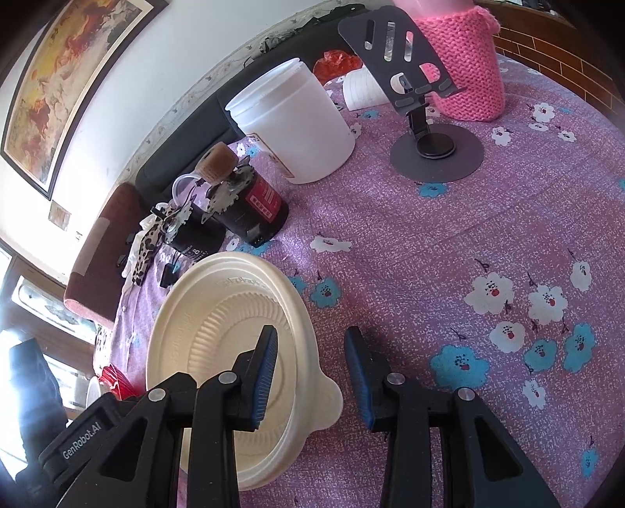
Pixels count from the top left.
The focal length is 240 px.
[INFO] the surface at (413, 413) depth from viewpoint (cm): 6.1
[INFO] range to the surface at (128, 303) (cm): 39.5
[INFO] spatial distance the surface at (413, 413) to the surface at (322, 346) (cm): 8.3
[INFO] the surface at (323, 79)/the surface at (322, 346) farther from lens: surface at (323, 79)
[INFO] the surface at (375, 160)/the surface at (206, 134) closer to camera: surface at (375, 160)
